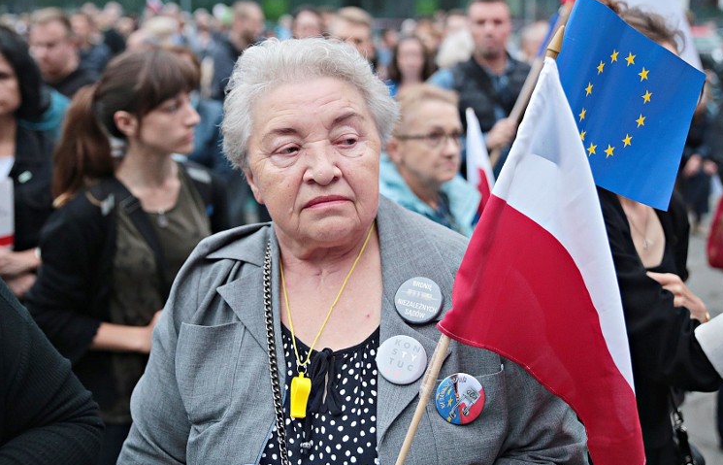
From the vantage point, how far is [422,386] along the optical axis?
182 cm

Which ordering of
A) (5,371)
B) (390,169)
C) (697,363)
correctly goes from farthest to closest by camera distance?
(390,169) → (697,363) → (5,371)

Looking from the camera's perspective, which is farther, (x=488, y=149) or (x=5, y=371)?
(x=488, y=149)

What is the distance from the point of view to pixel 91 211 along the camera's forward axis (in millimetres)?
3149

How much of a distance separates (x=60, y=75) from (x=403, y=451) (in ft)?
19.4

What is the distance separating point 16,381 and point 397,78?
6009mm

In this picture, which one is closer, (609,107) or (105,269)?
(609,107)

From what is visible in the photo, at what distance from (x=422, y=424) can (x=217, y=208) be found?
81.1 inches

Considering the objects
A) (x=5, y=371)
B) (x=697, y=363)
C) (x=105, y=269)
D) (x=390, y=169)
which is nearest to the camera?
(x=5, y=371)

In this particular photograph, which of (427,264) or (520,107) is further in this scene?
(520,107)

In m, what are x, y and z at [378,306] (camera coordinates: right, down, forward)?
(0.04, 0.19, 2.11)

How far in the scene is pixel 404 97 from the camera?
412cm

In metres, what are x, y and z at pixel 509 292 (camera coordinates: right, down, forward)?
(0.33, 0.13, 1.85)

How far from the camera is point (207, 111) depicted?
267 inches

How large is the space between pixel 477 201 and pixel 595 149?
177 cm

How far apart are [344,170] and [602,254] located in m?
0.65

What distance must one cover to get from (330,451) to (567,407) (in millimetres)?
573

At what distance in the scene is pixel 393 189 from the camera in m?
3.73

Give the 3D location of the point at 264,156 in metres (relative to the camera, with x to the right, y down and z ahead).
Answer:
(-0.25, -0.19, 2.12)

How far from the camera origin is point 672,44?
254 centimetres

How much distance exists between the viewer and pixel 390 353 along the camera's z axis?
1.98 meters

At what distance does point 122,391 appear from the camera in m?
3.26

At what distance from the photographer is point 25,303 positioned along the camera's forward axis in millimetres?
3272
